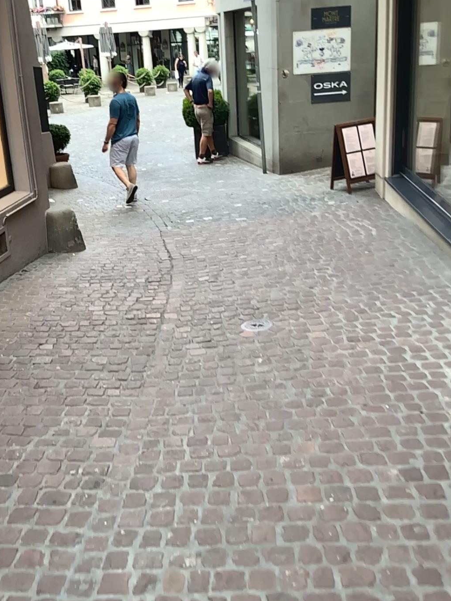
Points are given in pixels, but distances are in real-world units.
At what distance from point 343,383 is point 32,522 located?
1716 millimetres

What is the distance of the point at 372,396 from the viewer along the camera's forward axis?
3.48m

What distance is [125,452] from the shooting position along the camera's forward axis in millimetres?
3087

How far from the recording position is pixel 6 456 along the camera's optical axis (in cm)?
306

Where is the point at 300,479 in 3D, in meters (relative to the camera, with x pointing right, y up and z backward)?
(0.29, -0.70, -2.81)

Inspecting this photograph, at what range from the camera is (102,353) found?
422 centimetres

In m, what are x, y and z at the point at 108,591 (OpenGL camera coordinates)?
(-0.37, -0.92, -2.26)

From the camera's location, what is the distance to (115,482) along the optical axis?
113 inches

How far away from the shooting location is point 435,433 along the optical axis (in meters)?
3.10

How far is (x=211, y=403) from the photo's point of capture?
354cm

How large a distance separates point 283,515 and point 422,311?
235 cm

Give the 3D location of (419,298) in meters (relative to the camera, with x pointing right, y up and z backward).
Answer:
(1.30, 0.02, -4.80)

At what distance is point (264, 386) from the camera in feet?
12.1

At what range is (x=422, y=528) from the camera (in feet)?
8.14
